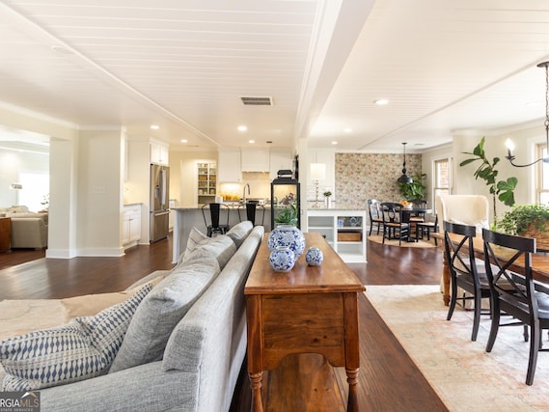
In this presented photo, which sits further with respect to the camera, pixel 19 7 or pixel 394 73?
pixel 394 73

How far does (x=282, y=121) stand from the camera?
5108mm

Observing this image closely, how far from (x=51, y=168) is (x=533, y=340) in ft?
23.0

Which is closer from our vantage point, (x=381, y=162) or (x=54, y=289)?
(x=54, y=289)

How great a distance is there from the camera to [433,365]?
2069 mm

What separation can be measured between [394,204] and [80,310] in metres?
7.19

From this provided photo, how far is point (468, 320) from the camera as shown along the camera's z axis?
9.01ft

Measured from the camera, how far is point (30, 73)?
10.7ft

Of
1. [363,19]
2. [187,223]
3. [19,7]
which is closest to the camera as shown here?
[363,19]

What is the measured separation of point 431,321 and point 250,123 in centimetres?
416

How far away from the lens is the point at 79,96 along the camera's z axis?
3990mm

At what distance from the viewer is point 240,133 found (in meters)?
6.30

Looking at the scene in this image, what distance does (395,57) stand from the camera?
8.81 feet

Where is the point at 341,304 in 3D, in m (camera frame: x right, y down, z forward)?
(0.31, 0.45, 1.36)

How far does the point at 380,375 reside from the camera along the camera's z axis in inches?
78.0

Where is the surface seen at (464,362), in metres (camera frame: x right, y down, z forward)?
(1.38, 1.13, 2.09)

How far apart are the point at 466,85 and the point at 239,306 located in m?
3.54

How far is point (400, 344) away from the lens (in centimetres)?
237

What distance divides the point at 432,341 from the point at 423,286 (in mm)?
1516

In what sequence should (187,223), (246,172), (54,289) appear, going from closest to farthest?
(54,289), (187,223), (246,172)

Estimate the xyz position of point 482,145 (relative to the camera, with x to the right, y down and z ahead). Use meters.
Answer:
(3.89, -1.13, 5.37)

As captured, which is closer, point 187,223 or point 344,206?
point 187,223

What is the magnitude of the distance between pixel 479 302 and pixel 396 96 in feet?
8.72
